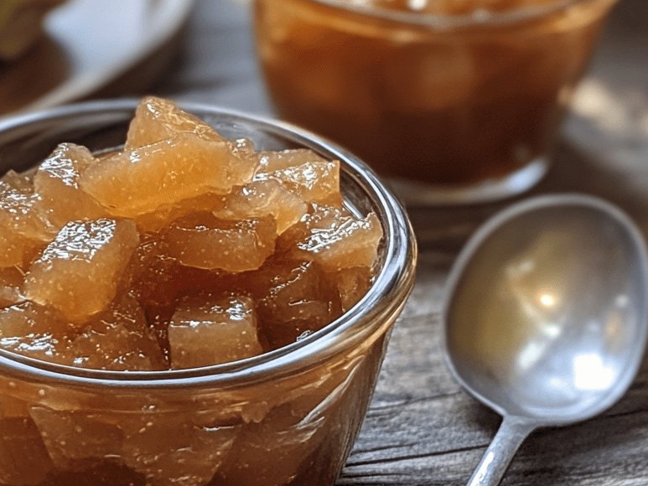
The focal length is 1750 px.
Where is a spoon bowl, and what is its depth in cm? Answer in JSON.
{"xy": [549, 309], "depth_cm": 38.8}
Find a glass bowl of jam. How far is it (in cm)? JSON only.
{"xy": [139, 333], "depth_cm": 30.1}
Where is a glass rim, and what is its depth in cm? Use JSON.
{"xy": [210, 374], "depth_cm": 29.0}
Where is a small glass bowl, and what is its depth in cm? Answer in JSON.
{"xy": [135, 431], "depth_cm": 29.3}
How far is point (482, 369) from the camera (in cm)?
37.5
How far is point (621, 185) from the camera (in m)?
0.47
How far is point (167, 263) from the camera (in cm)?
31.2
